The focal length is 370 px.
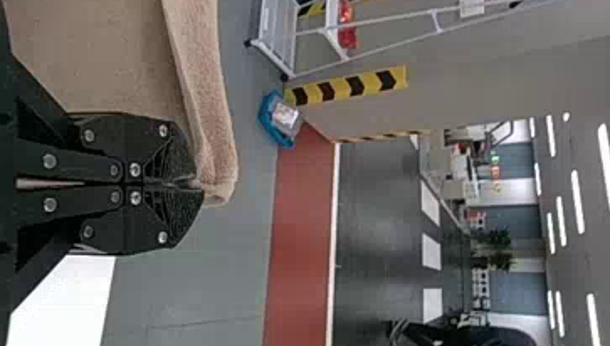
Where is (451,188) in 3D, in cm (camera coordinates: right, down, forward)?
(323.4, 35.5, 790.2)

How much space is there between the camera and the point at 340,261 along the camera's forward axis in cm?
303.8

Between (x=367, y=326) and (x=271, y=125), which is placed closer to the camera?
(x=271, y=125)

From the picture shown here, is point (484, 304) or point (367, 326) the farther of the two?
point (484, 304)

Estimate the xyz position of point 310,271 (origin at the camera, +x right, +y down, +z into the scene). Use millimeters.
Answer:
(38, 694, 2556)

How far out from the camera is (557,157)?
871.5cm

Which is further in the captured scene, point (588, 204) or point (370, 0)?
point (588, 204)

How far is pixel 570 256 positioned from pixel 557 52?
27.672ft

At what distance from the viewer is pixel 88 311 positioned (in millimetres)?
410

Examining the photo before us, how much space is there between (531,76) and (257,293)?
1887 millimetres

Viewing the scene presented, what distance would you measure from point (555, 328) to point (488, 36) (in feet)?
39.88

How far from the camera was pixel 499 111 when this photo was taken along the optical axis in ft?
7.44

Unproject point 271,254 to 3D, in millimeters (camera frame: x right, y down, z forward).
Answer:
(-195, 481, 2151)

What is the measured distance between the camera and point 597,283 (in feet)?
19.61

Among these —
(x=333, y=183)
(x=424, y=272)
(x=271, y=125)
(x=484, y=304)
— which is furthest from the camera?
(x=484, y=304)

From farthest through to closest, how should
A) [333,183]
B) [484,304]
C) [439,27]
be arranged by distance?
[484,304]
[333,183]
[439,27]

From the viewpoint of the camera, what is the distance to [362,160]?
3.73m

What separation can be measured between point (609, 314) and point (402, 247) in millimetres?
3647

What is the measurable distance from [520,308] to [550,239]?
10.049 ft

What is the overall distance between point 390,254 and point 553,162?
7.43 metres

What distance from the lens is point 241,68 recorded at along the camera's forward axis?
6.685 ft

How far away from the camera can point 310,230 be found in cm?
260.3

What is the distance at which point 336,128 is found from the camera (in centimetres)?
271.6
